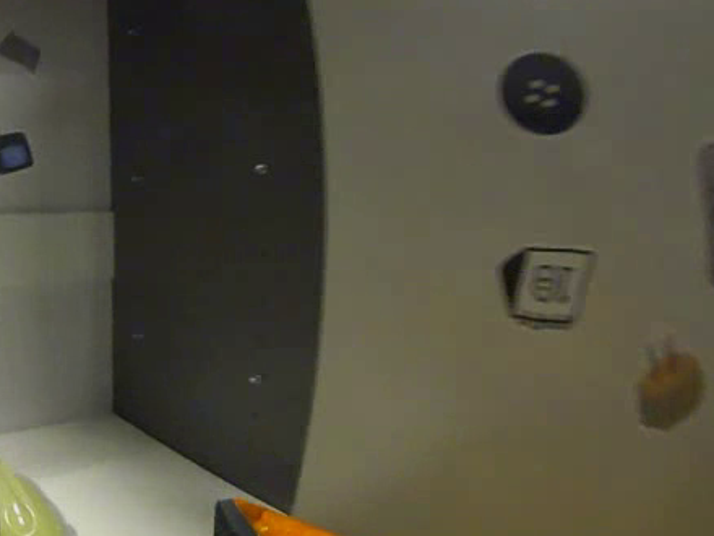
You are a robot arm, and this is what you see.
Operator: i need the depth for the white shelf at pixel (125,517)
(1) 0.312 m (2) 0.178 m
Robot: 1
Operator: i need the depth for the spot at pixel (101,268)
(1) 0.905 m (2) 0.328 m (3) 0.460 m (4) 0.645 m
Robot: 3
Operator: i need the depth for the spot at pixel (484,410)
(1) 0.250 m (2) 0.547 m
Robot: 1
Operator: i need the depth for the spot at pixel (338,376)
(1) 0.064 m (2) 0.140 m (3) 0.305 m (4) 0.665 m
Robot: 3
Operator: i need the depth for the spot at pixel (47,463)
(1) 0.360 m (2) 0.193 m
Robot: 1
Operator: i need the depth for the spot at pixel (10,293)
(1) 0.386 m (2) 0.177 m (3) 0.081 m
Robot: 1
